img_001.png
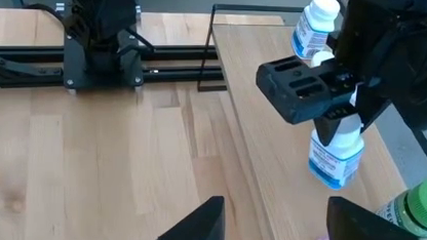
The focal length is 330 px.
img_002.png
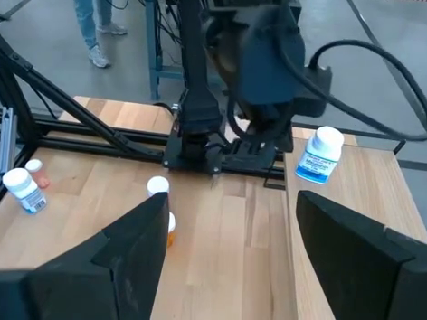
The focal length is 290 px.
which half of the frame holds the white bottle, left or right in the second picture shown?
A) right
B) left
A)

